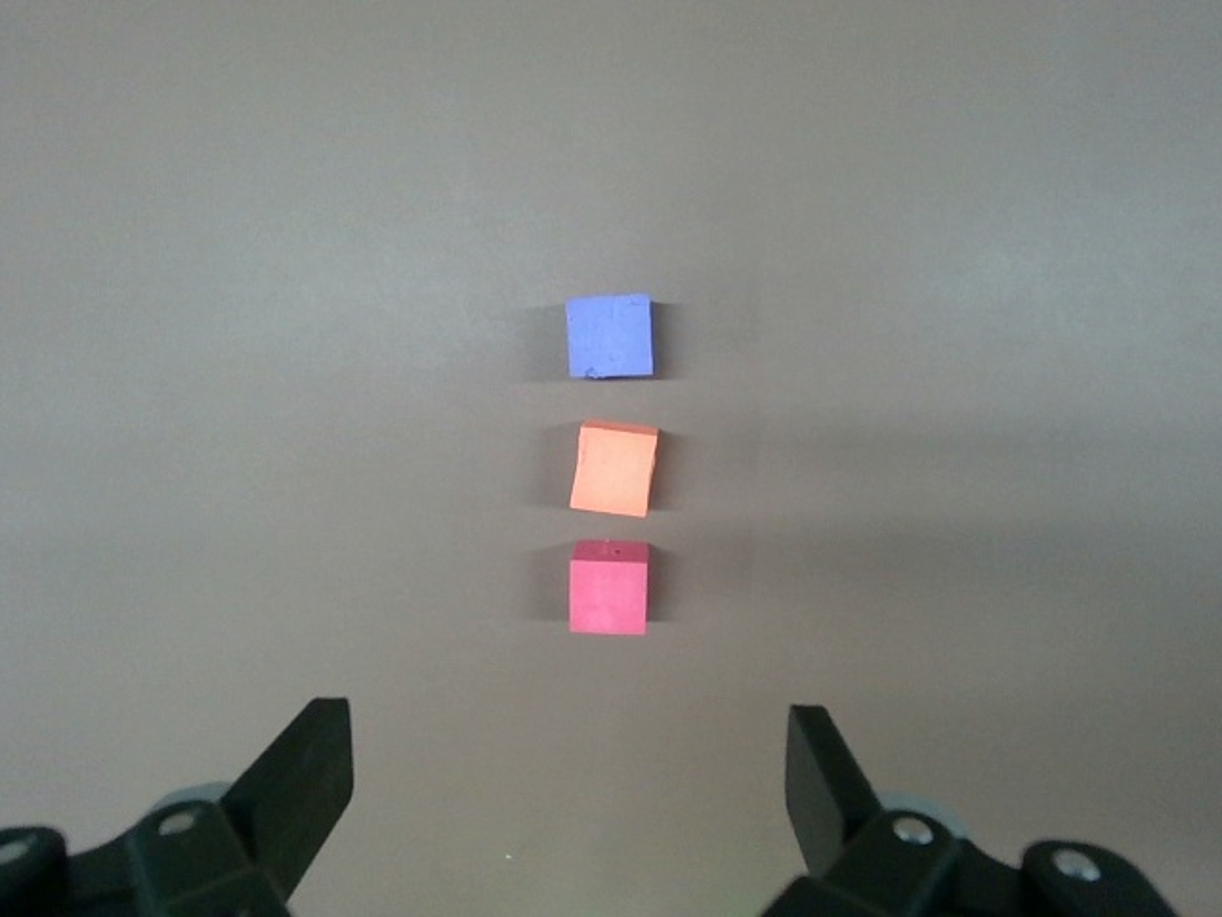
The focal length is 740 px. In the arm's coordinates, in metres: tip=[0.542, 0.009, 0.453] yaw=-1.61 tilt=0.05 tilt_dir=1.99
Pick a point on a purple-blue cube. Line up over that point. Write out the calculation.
Purple-blue cube: pixel (611, 339)
Spot straight below the gripper: (629, 489)
Error right in the image: about -0.009 m
Error up in the image: about 0.113 m
Image right, in the arm's axes = (cos(yaw), sin(yaw)) = (cos(-1.61), sin(-1.61)) = (-0.039, -0.999)
Image up, in the arm's axes = (-sin(yaw), cos(yaw)) = (0.999, -0.039)
Move = error right * image right + error up * image up = -0.009 * (-0.039, -0.999) + 0.113 * (0.999, -0.039) = (0.113, 0.005) m
Target = tip + move = (0.542, 0.009) + (0.113, 0.005) = (0.655, 0.014) m
Distance to move = sqrt(0.113^2 + 0.005^2) = 0.113 m
Lined up before moving (within 0.02 m)? 0.113 >= 0.02, so no
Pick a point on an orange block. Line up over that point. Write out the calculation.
Orange block: pixel (617, 470)
Spot straight below the gripper: (629, 489)
Error right in the image: about -0.008 m
Error up in the image: about 0.015 m
Image right, in the arm's axes = (cos(yaw), sin(yaw)) = (cos(-1.61), sin(-1.61)) = (-0.039, -0.999)
Image up, in the arm's axes = (-sin(yaw), cos(yaw)) = (0.999, -0.039)
Move = error right * image right + error up * image up = -0.008 * (-0.039, -0.999) + 0.015 * (0.999, -0.039) = (0.015, 0.007) m
Target = tip + move = (0.542, 0.009) + (0.015, 0.007) = (0.557, 0.016) m
Distance to move = sqrt(0.015^2 + 0.007^2) = 0.017 m
Lined up before moving (within 0.02 m)? 0.017 < 0.02, so yes
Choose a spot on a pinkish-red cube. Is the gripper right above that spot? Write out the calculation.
Pinkish-red cube: pixel (611, 587)
Spot straight below the gripper: (629, 489)
Error right in the image: about -0.015 m
Error up in the image: about -0.077 m
Image right, in the arm's axes = (cos(yaw), sin(yaw)) = (cos(-1.61), sin(-1.61)) = (-0.039, -0.999)
Image up, in the arm's axes = (-sin(yaw), cos(yaw)) = (0.999, -0.039)
Move = error right * image right + error up * image up = -0.015 * (-0.039, -0.999) + (-0.077) * (0.999, -0.039) = (-0.076, 0.018) m
Target = tip + move = (0.542, 0.009) + (-0.076, 0.018) = (0.466, 0.027) m
Distance to move = sqrt((-0.076)^2 + 0.018^2) = 0.078 m
Lined up (within 0.02 m)? 0.078 >= 0.02, so no
